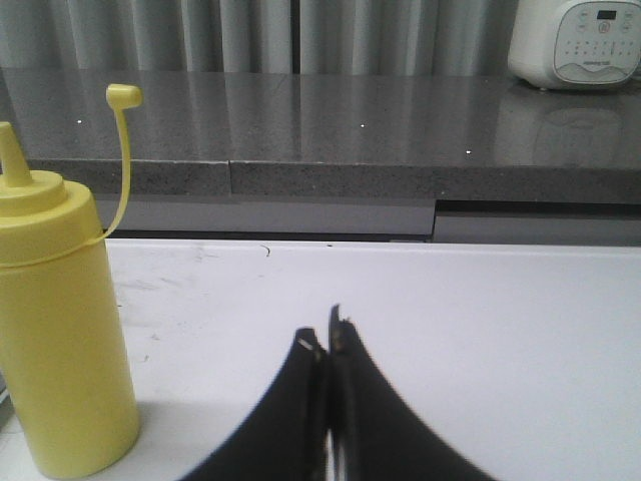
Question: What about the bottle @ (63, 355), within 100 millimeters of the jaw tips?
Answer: No.

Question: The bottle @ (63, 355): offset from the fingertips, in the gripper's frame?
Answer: Left: 132 millimeters, then down: 77 millimeters, then forward: 114 millimeters.

